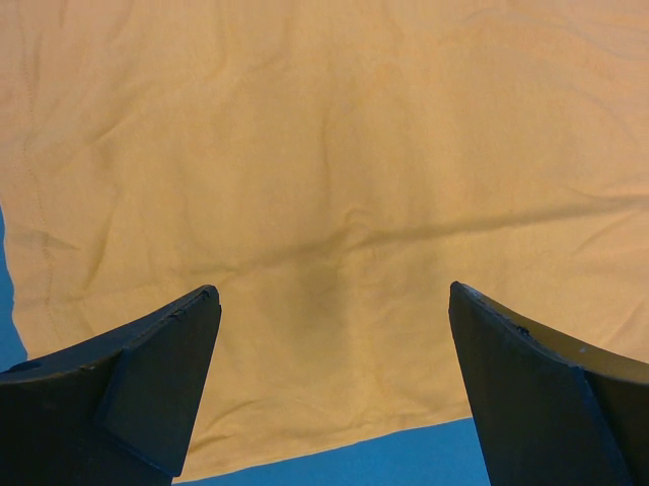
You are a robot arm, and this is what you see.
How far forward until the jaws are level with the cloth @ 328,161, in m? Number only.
0.105
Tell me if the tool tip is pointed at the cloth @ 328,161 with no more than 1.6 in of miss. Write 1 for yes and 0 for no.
1
